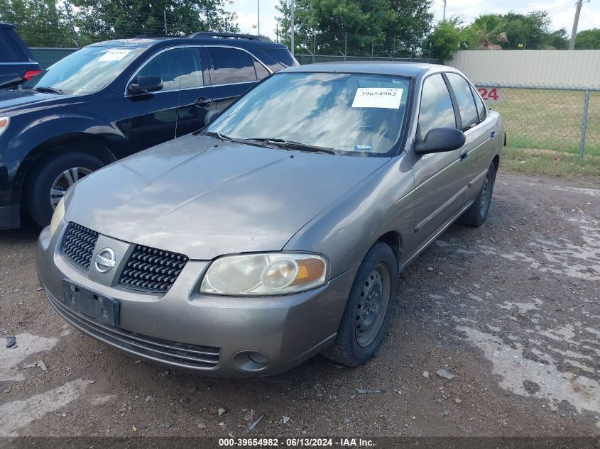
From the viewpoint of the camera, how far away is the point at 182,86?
5.61 metres

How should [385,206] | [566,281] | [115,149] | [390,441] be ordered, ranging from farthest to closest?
[115,149]
[566,281]
[385,206]
[390,441]

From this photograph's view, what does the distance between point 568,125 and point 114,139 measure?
11.9 m

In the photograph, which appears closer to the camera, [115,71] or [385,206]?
[385,206]

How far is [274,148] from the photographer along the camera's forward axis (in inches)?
132

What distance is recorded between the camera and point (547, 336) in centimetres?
337

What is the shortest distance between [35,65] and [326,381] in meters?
6.30

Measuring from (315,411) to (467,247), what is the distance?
293 cm

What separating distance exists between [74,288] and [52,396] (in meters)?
0.64

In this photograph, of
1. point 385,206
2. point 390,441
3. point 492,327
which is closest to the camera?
point 390,441

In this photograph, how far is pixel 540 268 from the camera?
4.49m

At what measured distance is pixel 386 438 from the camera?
2.44 m

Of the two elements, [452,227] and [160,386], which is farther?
[452,227]

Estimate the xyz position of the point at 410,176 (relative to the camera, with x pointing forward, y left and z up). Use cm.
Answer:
(320, -71, 31)

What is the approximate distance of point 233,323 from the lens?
2.21 m

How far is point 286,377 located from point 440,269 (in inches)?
81.7

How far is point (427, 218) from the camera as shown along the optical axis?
356 centimetres

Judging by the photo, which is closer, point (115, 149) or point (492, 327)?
point (492, 327)

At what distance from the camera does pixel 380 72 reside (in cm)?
380

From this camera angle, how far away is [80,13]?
19.2m

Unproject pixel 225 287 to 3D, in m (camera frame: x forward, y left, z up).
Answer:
(2.26, 0.34, -0.29)

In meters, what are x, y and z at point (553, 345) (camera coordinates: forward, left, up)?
(3.26, -1.65, -0.79)

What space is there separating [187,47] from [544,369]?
16.0ft
